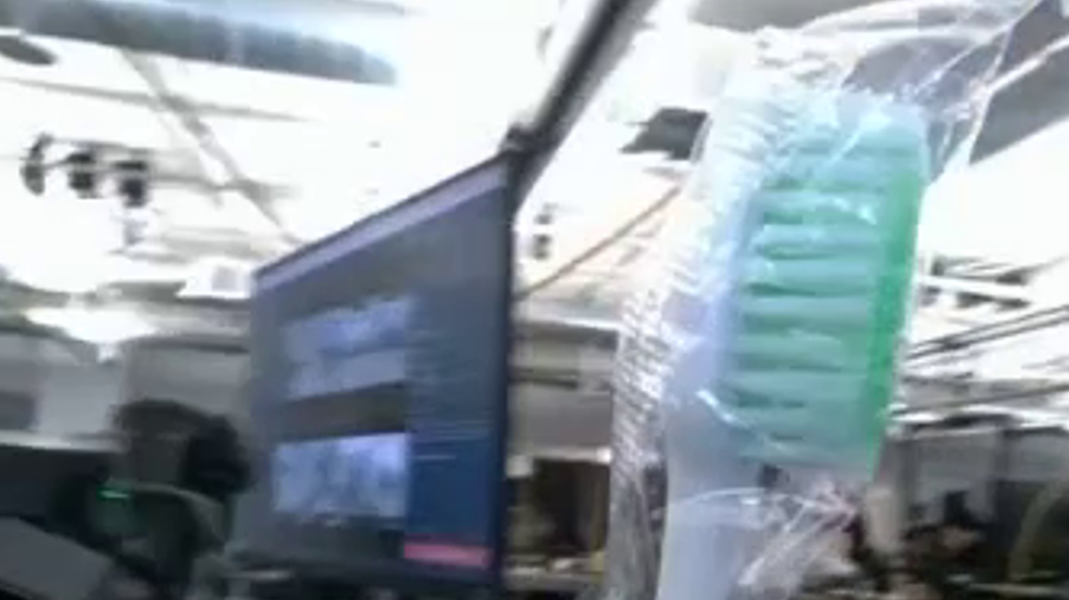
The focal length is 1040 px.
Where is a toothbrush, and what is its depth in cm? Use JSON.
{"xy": [784, 373], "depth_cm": 8.6}
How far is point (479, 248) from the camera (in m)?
0.997
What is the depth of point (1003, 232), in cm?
531.1
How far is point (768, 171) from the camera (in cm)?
8.8
